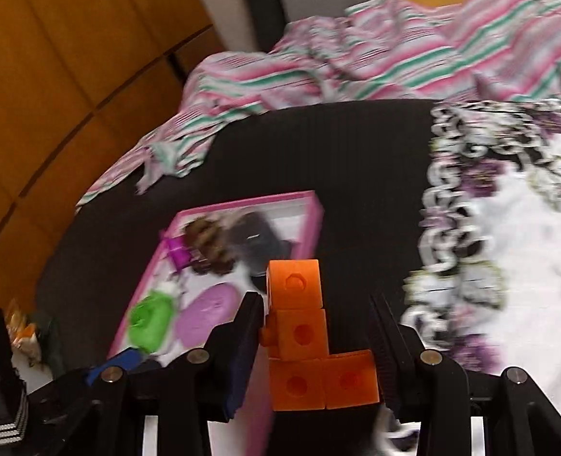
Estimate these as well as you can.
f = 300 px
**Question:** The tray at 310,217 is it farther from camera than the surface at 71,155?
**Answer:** no

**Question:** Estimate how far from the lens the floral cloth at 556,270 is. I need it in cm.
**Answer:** about 15.4 cm

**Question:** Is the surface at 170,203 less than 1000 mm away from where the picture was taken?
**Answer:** yes

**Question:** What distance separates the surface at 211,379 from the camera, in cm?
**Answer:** about 7.5 cm

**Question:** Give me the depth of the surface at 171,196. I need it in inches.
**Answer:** about 18.7 in

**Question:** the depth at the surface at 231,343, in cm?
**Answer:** about 8.8 cm

